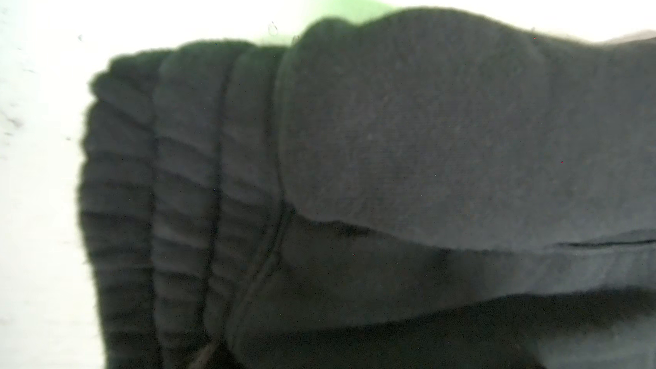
The displacement from the fingertips to the waistband at <155, 191> in the end-effector frame is 6.4 centimeters left, 5.0 centimeters up and 1.5 centimeters forward.
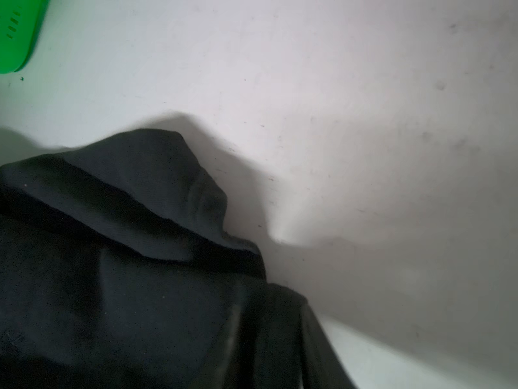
The displacement from the fingertips to the black cloth at <129, 236> in the end-effector frame is 8.2 centimeters left, 0.7 centimeters up and 4.3 centimeters forward.
